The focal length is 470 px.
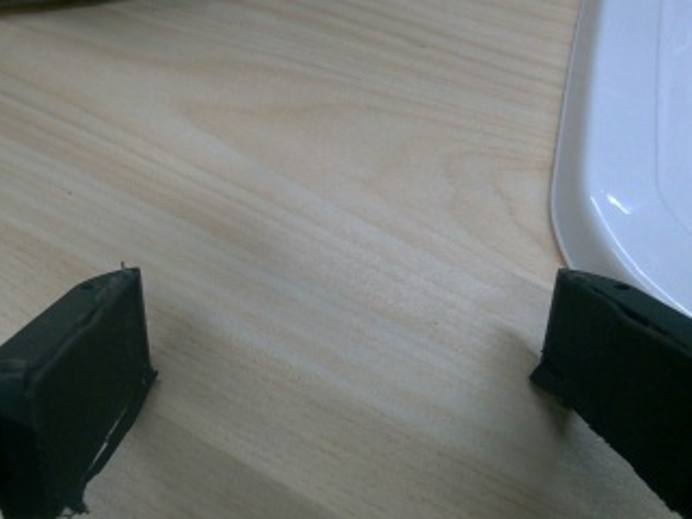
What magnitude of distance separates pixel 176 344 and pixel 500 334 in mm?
71

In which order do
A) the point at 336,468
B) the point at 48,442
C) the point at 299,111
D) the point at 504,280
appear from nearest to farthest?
the point at 48,442, the point at 336,468, the point at 504,280, the point at 299,111

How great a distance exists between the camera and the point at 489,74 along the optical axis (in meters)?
0.15

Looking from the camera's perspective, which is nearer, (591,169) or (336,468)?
(336,468)

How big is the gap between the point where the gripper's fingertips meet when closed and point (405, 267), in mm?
16

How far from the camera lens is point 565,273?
0.09 m

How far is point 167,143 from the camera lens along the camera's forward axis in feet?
0.41

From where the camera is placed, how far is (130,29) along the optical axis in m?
0.15

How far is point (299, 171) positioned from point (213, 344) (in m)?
0.05

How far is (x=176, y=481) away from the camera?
87 mm

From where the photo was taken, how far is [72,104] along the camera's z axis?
13.0 cm

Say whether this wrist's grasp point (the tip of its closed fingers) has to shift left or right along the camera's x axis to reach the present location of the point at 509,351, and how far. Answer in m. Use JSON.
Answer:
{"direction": "right", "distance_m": 0.036}

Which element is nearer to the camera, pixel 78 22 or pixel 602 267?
pixel 602 267

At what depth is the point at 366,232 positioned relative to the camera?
11.7 cm

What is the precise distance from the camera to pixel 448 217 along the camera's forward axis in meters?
0.12

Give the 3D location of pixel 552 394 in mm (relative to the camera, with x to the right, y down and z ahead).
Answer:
(43, 28, 101)

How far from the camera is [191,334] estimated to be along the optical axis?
0.10 meters

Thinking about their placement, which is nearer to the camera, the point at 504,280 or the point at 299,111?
the point at 504,280

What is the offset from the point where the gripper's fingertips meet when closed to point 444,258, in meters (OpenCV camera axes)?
(0.025, -0.007, 0.002)

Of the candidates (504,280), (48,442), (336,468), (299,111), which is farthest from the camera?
(299,111)

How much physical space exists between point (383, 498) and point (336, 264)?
5.0 centimetres

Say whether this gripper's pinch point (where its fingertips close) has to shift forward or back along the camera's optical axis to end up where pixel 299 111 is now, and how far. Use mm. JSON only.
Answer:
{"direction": "forward", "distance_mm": 22}

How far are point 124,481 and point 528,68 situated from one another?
0.509 ft

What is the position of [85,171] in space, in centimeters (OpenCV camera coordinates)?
(-7.0, -2.3, 11.9)

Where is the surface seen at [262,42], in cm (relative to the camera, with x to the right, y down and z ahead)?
(-2.7, -7.0, 14.8)

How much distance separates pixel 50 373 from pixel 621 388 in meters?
0.08

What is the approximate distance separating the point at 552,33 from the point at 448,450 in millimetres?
137
